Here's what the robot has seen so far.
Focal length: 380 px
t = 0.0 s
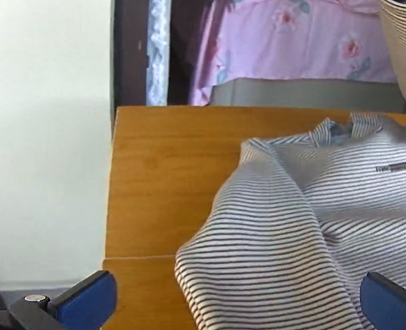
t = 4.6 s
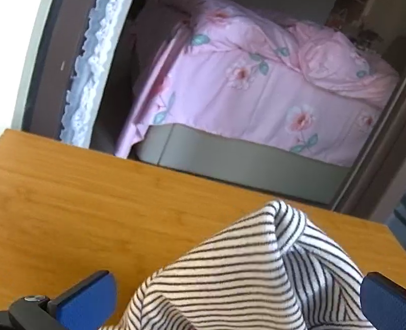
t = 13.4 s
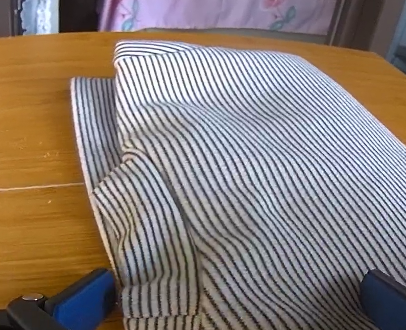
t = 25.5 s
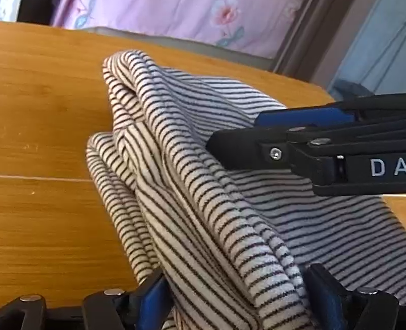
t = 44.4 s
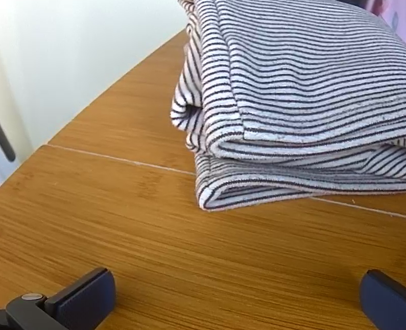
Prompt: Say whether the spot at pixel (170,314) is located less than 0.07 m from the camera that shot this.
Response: no

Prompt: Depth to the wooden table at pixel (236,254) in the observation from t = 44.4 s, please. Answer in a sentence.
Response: The camera is 0.171 m from the wooden table at pixel (236,254) in the observation from t = 44.4 s.

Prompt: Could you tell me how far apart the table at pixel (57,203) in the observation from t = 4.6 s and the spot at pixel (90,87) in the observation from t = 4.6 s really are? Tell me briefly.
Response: Somewhere around 0.574 m.

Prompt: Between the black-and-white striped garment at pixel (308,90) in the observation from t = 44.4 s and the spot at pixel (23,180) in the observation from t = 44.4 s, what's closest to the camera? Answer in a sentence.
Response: The black-and-white striped garment at pixel (308,90) in the observation from t = 44.4 s is closer.

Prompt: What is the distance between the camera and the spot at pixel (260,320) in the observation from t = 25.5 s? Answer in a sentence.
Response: The spot at pixel (260,320) in the observation from t = 25.5 s sits about 0.115 m away.

